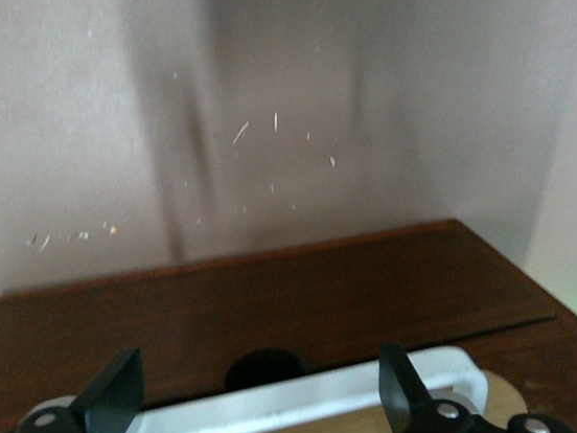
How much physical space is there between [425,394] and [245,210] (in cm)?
18.1

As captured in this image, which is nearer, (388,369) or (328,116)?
(388,369)

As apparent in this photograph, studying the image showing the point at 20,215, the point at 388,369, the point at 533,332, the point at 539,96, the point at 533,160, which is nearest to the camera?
the point at 388,369

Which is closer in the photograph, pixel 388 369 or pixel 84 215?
pixel 388 369

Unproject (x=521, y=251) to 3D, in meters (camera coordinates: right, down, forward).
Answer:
(0.201, 0.030, 0.352)

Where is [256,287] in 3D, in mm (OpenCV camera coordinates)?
(-20, 44, 256)

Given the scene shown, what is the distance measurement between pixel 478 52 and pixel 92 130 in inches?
9.71

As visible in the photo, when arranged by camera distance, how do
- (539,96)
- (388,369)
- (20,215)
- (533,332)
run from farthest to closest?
(539,96), (20,215), (533,332), (388,369)

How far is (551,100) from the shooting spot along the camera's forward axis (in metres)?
0.292

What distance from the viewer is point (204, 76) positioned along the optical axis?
0.232 meters

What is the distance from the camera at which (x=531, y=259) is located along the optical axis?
1.177ft

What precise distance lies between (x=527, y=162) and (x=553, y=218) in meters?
0.067

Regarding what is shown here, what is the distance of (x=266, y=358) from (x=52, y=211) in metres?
0.159

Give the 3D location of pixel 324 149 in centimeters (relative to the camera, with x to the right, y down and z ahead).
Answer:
(2.4, -4.5, 26.9)

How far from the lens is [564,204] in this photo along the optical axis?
1.113 ft

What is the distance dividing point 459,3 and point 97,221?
26.3 centimetres

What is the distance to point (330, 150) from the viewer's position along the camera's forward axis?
0.887 feet

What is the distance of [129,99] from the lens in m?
0.228

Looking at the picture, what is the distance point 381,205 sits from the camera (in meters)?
0.299

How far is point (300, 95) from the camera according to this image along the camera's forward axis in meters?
0.250

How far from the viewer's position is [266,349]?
0.682 ft

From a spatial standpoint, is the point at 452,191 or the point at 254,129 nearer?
the point at 254,129
